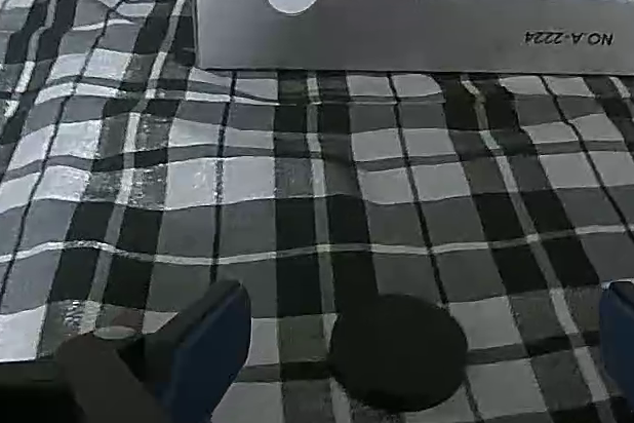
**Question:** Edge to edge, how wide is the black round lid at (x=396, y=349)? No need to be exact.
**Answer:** 32 mm

